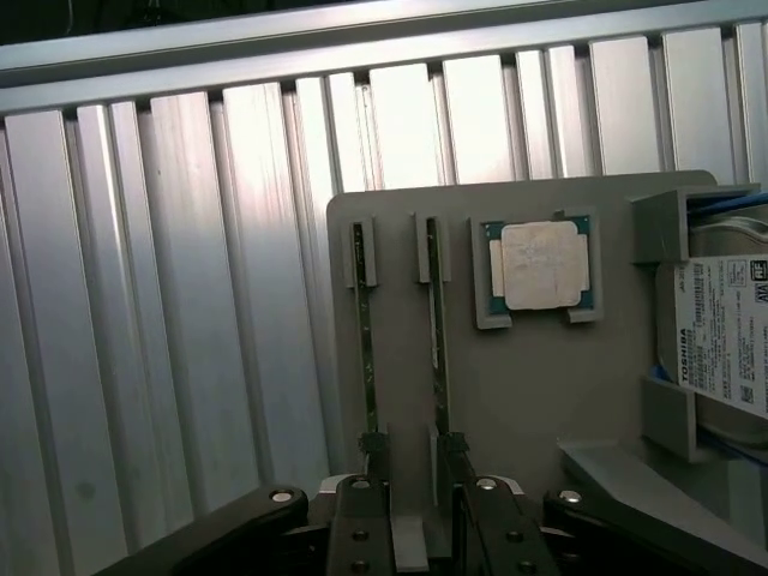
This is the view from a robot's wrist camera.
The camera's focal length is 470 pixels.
Between the grey plastic holder at <528, 396> and the white-labelled hard drive at <726, 336>, the more distant from the lens is the grey plastic holder.
The square silver processor chip at <540, 268> is at a depth of 0.235 meters.
The real width of the square silver processor chip at <540, 268> is roughly 0.042 meters.
The vector from the white-labelled hard drive at <726, 336> to the grey plastic holder at <528, 396> has a length of 0.094 meters.
